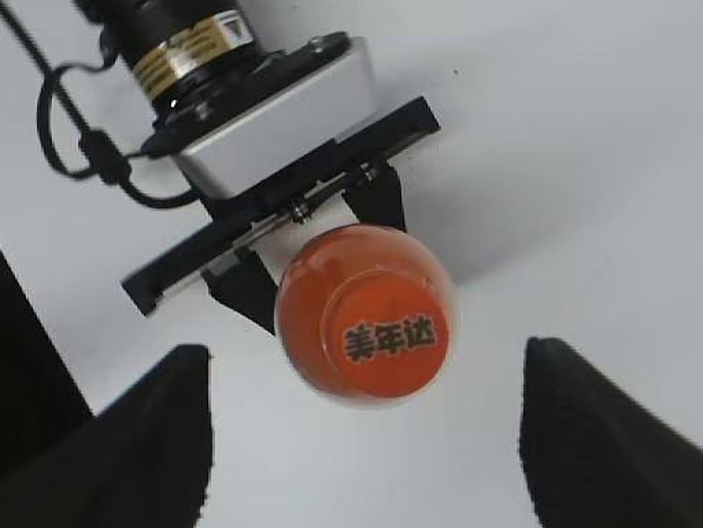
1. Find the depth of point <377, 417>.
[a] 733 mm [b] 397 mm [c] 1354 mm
[b] 397 mm
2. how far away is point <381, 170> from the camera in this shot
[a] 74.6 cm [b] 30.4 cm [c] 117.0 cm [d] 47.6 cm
[b] 30.4 cm
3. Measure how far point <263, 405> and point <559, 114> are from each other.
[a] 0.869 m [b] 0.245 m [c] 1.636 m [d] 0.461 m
[b] 0.245 m
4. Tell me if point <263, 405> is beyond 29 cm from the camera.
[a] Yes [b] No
[a] Yes
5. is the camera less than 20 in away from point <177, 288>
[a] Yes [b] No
[a] Yes
